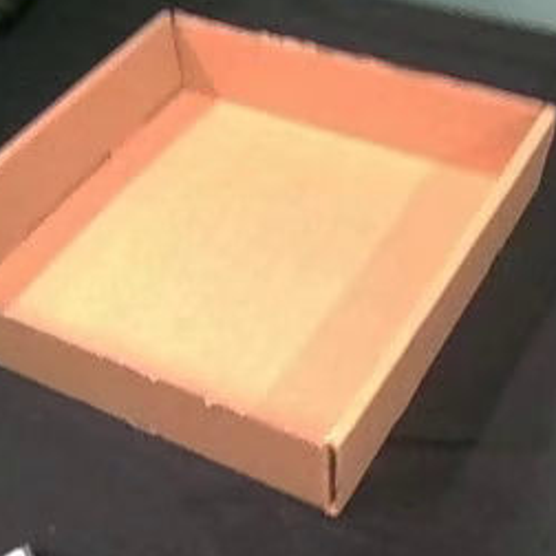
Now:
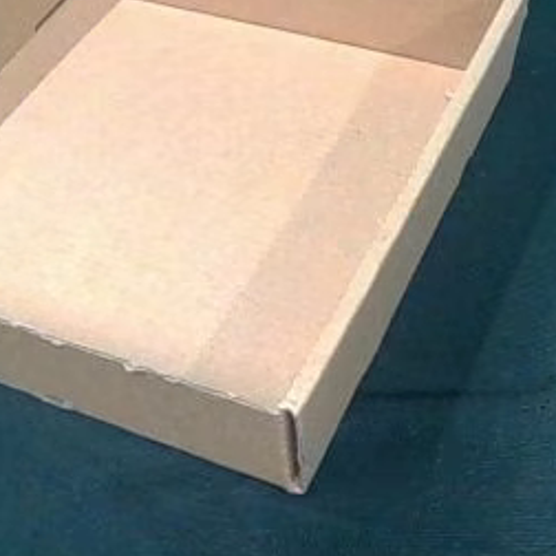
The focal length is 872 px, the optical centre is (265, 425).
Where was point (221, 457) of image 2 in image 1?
[274, 480]
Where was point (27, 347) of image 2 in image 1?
[128, 380]
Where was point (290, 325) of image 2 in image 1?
[337, 380]
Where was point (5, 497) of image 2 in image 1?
[98, 499]
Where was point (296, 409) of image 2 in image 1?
[337, 445]
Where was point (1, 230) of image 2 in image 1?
[106, 287]
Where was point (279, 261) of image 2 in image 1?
[332, 327]
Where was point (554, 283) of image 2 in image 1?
out of view
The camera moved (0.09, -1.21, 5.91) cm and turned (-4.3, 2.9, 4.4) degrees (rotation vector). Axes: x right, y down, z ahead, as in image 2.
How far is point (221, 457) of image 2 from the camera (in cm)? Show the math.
Match in image 1: (274, 480)
Lens distortion: small
Corrected for the turn = (274, 480) rotated by (4.3, -2.9, -4.4) degrees = (232, 415)
Shift in y = 415 − 457 = -42 px
Pixels from centre = 415 − 425 = -10 px
Depth = (focal length × move down − pixels from centre × move ahead) / shift = (872 × (-1.21) − (-10) × 5.91) / (-42) = (-1055.12 − (-59.1)) / (-42) = -996.02 / (-42) = 23.7 cm
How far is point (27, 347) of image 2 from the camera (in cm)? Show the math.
Match in image 1: (128, 380)
Lens distortion: small
Corrected for the turn = (128, 380) rotated by (4.3, -2.9, -4.4) degrees = (76, 326)
Shift in x = 76 − 27 = 49 px
Pixels from centre = 76 − 265 = -189 px
Depth = (focal length × move right − pixels from centre × move ahead) / shift = (872 × 0.09 − (-189) × 5.91) / 49 = (78.48 − (-1116.99)) / 49 = 1195.47 / 49 = 24.4 cm
